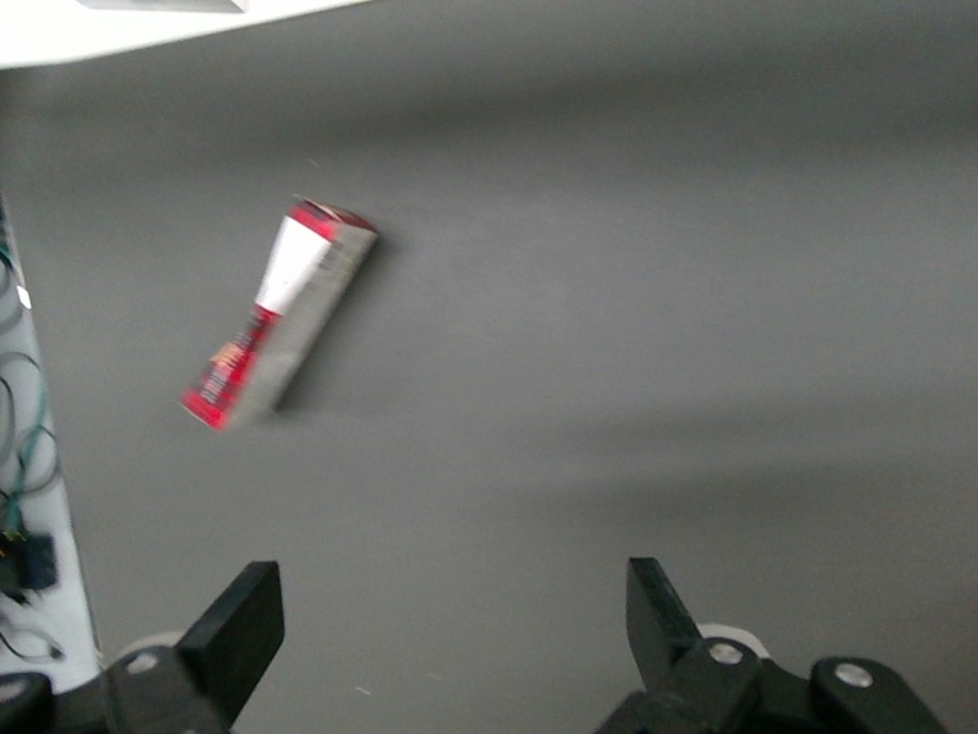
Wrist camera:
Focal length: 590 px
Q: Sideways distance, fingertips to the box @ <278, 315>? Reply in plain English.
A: Relative to the jaws, the side-to-side position of the box @ <278, 315> is 16.4 cm left.
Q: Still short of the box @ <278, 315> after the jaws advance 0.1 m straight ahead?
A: Yes.
